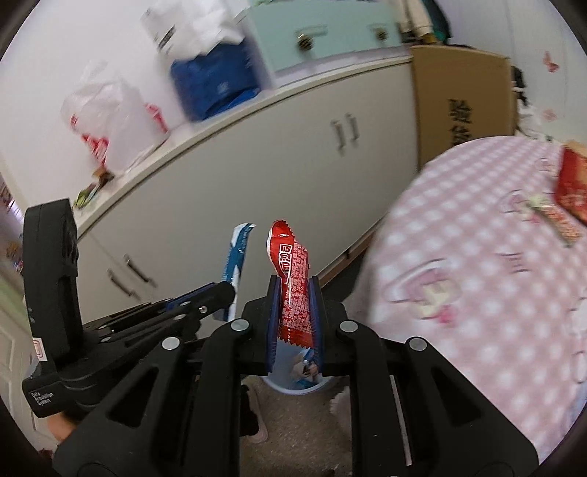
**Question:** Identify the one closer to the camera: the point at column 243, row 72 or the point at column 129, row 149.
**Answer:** point at column 129, row 149

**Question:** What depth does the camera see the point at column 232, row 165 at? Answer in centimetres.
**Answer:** 52.5

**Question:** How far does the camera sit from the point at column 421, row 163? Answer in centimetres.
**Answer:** 101.7

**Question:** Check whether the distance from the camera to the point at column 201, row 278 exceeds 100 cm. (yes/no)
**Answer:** no

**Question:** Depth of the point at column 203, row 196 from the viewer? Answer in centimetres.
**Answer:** 51.5

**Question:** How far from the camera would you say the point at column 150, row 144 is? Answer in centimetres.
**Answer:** 50.0

